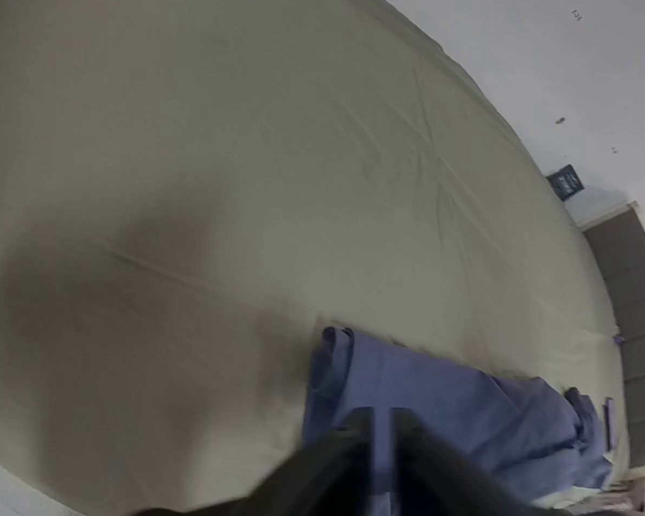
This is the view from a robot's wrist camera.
- Distance from the spot at (362, 294) to the spot at (615, 145)?
(1) 141 centimeters (2) 44 centimeters (3) 79 centimeters (4) 252 centimeters
- 1
- the depth at the spot at (198, 148)?
(1) 4 centimeters (2) 18 centimeters (3) 2 centimeters (4) 9 centimeters
- 2
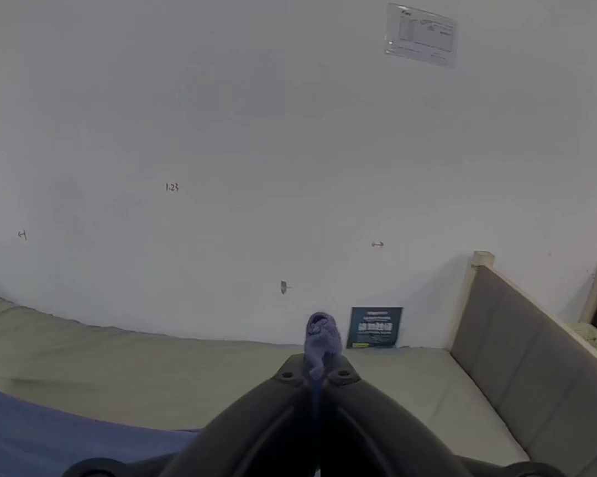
- Distance from the spot at (288, 391) to the spot at (315, 176)?
(1) 48 centimeters (2) 29 centimeters (3) 79 centimeters
- 3
- the depth at the spot at (226, 239)?
(1) 90 centimeters (2) 132 centimeters
- 1
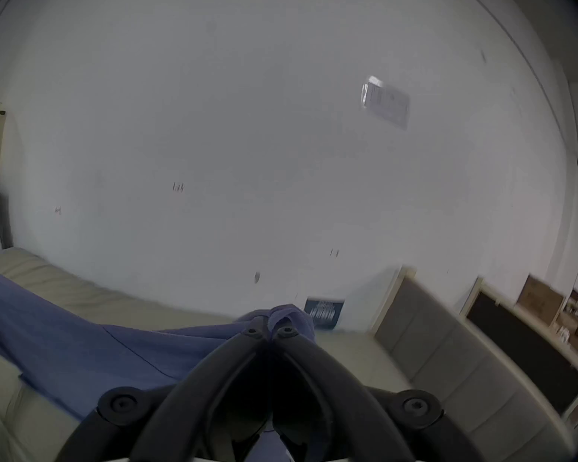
- Distance from the spot at (131, 98) to the spot at (247, 117)?
(1) 27 centimeters (2) 45 centimeters (3) 16 centimeters
- 2
- the depth at the spot at (348, 248)?
(1) 81 centimeters (2) 37 centimeters (3) 17 centimeters (4) 175 centimeters
- 1
